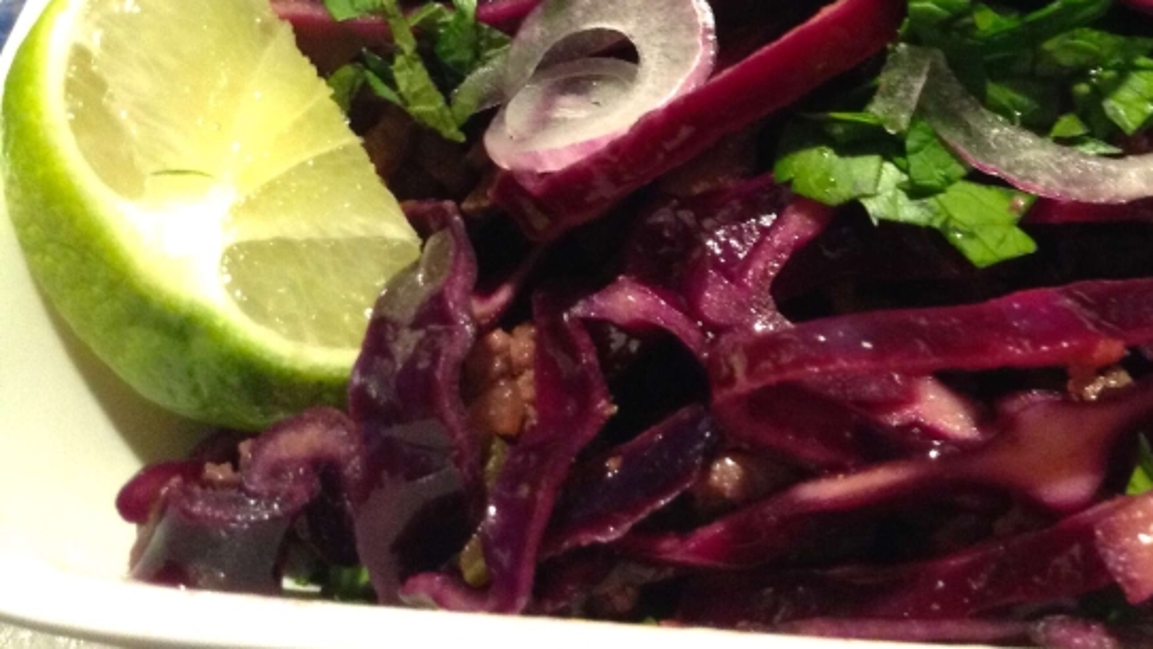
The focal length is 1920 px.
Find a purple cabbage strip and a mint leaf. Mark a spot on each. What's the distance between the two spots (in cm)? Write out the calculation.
Purple cabbage strip: pixel (977, 573), depth ≈ 23.0 cm
Mint leaf: pixel (903, 181), depth ≈ 23.7 cm
Gap across the image ≈ 4.7 cm
Depth gap = 23.7 − 23.0 = 0.7 cm
Distance = √(gap across the image² + depth gap²) = √(4.7² + 0.7²) = 4.8 cm
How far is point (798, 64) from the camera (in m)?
0.24
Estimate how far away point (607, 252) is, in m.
0.25
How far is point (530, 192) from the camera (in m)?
0.24
